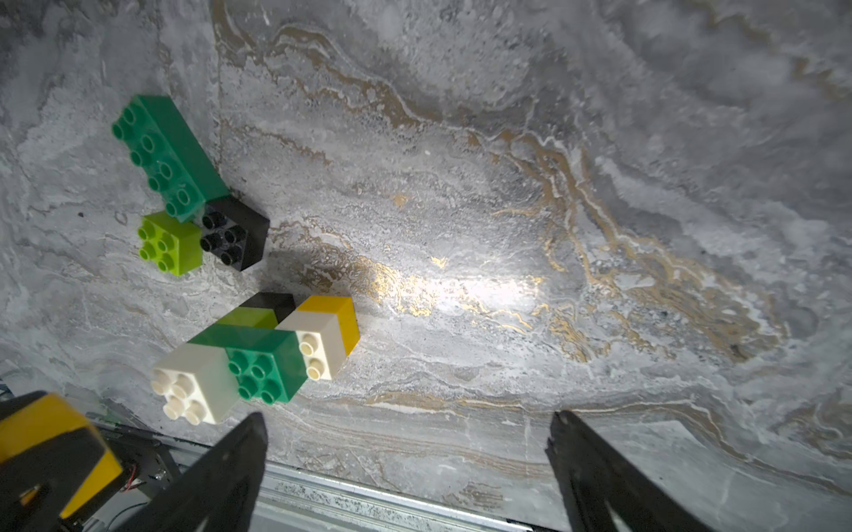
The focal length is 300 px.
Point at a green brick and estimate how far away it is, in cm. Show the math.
Position in the image: (167, 152)
Edge pixels: (143, 169), (195, 137)
Span in pixels = sqrt((195 - 143)^2 + (169 - 137)^2) = 61 px
Actual span: about 3.6 cm
Distance = focal length * actual span / span in pixels = 300 * 3.6 / 61 = 17.7 cm
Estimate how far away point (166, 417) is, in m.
0.340
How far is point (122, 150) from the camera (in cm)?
21.1
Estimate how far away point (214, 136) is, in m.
0.185
